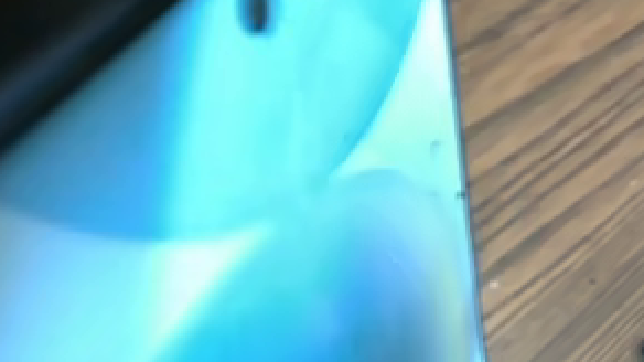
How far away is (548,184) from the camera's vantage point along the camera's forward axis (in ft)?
0.393

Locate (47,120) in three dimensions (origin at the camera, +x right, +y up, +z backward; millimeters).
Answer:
(-18, 4, -53)

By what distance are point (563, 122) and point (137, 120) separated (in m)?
0.079

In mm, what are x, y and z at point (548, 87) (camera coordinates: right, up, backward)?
(35, 15, -108)

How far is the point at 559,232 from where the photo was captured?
13.0 cm

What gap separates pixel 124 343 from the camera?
62 mm

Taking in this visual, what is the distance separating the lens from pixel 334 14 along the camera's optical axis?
6.8cm

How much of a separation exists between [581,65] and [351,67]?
56 mm

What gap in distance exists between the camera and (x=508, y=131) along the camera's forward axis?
107mm

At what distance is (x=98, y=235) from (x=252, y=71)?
1.8 cm

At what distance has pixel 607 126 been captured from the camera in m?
0.123

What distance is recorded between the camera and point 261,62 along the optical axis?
0.063 m

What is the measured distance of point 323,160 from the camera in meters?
0.072

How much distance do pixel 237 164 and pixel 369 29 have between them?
0.019m

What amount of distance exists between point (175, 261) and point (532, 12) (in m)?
0.063

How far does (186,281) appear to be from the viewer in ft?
0.212

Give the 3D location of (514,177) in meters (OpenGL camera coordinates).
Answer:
(0.031, 0.000, -0.113)
